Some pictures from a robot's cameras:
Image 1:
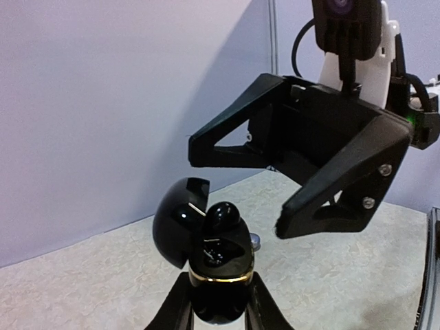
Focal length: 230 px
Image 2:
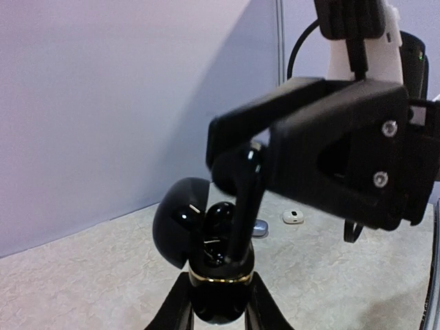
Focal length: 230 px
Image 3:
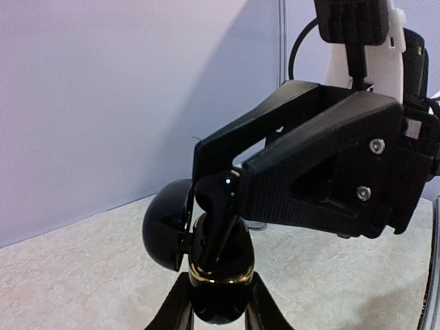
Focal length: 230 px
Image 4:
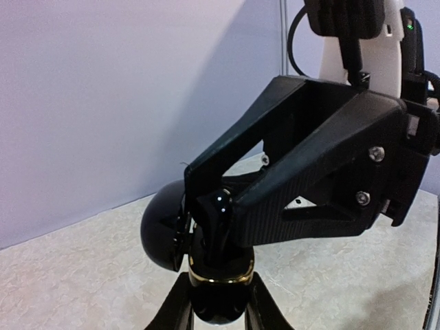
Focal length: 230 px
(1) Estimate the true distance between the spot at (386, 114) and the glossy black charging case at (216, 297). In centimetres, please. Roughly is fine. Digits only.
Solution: 9
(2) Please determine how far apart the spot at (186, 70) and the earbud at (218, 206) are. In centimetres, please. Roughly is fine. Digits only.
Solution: 65
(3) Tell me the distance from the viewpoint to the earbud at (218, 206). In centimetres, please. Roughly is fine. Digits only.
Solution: 7
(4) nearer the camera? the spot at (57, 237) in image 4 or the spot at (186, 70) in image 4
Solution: spot at (57, 237) in image 4
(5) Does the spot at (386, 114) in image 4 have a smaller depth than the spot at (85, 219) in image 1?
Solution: yes
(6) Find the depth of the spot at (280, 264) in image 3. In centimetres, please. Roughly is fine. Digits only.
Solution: 40
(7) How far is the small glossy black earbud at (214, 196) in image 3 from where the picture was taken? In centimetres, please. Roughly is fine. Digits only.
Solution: 7
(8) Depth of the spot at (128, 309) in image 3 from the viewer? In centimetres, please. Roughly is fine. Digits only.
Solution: 31
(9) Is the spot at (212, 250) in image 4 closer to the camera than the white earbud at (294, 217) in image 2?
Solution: yes
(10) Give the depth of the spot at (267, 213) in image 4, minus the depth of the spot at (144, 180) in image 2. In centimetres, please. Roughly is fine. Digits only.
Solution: -59
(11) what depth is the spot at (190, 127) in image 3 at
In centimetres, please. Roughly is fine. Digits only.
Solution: 72
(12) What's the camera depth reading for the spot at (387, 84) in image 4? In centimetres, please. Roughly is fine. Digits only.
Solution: 9
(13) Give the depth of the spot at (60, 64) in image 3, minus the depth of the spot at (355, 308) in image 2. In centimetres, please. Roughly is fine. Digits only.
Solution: 13
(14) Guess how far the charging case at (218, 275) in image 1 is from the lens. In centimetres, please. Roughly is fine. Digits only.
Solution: 6
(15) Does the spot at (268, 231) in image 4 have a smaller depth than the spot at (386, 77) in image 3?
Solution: yes
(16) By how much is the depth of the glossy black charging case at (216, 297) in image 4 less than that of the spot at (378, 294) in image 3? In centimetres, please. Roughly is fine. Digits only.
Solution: 23
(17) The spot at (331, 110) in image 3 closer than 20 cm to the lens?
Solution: yes
